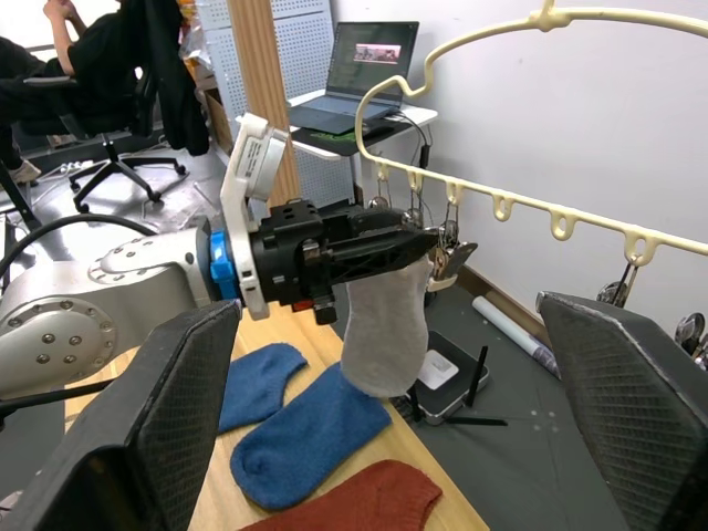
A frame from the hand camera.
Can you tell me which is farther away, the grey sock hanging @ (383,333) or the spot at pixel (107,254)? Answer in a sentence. Measured from the camera, the farther of the grey sock hanging @ (383,333) and the spot at pixel (107,254) is the grey sock hanging @ (383,333).
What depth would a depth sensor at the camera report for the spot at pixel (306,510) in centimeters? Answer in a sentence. Along the camera's viewing axis, the spot at pixel (306,510) is 33.8 centimeters out.
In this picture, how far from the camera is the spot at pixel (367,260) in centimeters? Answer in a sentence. The depth of the spot at pixel (367,260) is 25.3 centimeters.
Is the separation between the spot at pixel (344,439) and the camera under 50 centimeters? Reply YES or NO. YES
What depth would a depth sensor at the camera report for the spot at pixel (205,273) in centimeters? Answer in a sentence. The image puts the spot at pixel (205,273) at a depth of 24.4 centimeters.
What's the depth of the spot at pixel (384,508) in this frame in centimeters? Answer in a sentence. The estimated depth of the spot at pixel (384,508) from the camera is 33.4 centimeters.
